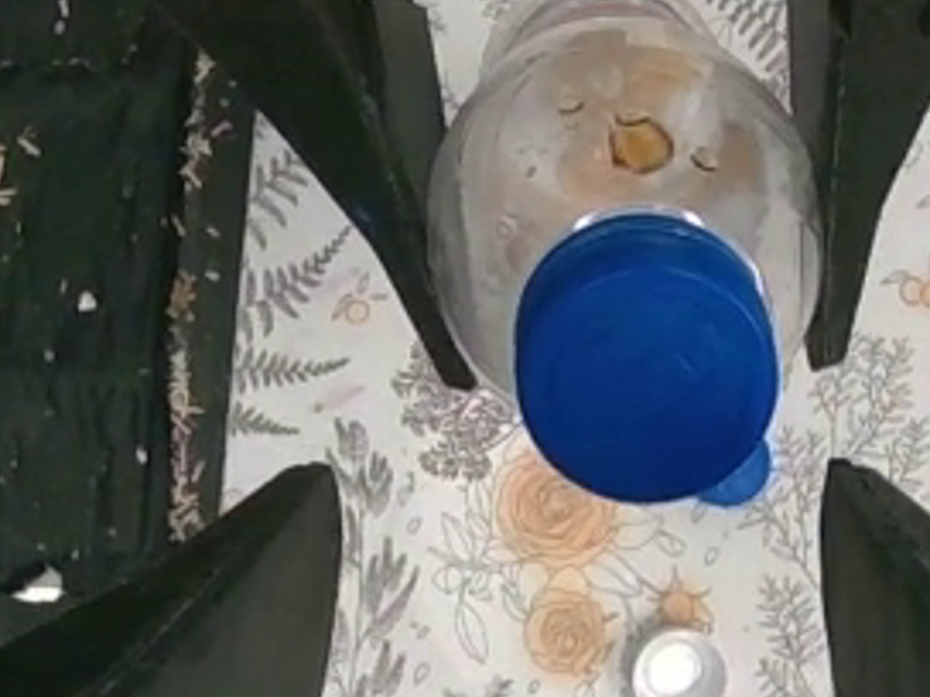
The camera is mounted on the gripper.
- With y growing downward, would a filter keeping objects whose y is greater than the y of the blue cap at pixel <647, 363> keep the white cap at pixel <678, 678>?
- Yes
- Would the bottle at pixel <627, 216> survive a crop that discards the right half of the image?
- No
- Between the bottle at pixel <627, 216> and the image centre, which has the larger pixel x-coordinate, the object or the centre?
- The object
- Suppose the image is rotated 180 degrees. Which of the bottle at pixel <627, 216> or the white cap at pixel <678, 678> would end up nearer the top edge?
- The white cap
